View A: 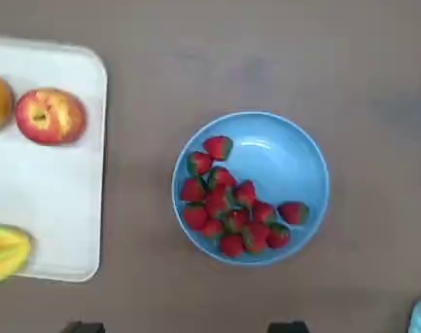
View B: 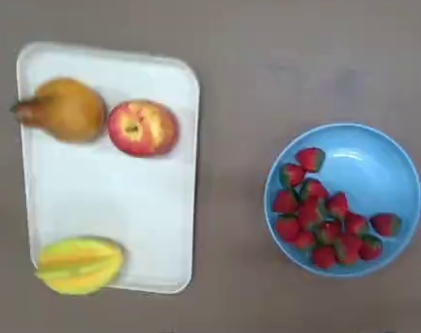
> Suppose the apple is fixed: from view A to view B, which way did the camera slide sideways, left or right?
left
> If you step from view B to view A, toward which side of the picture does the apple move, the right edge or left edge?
left edge
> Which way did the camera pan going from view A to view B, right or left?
left
